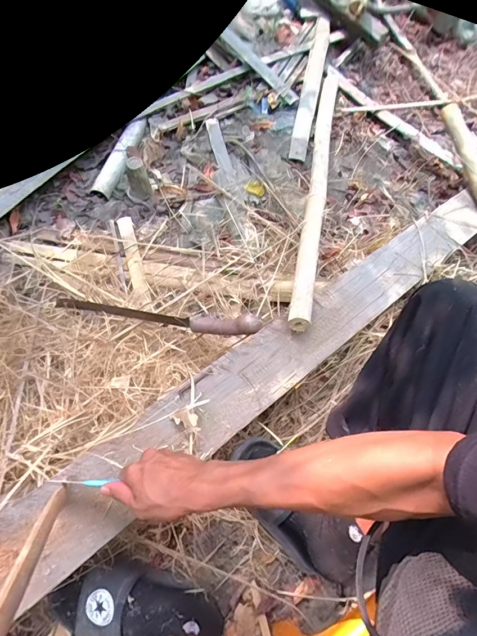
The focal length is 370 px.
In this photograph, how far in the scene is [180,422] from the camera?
20.47 inches

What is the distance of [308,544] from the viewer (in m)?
0.561

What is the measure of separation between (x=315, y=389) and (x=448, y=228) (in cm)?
45.3

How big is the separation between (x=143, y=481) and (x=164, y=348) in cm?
29.4

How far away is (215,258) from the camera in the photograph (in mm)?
793

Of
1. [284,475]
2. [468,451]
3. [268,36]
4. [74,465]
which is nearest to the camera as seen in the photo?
[468,451]

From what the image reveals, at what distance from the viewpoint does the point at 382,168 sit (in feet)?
3.321

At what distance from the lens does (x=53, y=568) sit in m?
0.437

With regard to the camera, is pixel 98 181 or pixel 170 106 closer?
pixel 98 181

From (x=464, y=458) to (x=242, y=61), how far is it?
1203mm

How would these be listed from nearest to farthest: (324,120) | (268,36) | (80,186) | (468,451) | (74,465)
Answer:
(468,451), (74,465), (80,186), (324,120), (268,36)

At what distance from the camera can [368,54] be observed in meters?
1.279

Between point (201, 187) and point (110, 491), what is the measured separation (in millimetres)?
721

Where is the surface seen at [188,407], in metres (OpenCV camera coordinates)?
(-0.070, 0.126, 0.516)

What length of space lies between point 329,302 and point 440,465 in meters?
0.400

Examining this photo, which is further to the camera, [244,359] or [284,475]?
[244,359]

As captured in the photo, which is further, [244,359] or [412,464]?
[244,359]

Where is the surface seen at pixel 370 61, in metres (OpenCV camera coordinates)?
(0.468, -0.909, 1.297)

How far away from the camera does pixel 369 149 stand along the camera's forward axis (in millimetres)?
1032

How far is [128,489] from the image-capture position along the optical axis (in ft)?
1.336

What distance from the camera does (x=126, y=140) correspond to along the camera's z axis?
37.43 inches

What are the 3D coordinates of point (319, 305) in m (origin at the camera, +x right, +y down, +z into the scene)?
(0.143, -0.022, 0.647)

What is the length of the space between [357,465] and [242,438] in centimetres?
33.3
